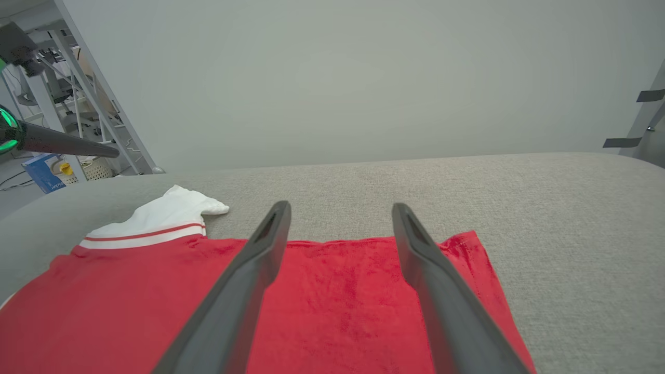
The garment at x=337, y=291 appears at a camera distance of 188 millimetres.
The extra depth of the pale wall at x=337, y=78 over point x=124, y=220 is 170 millimetres.
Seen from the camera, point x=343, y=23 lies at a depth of 427 millimetres.
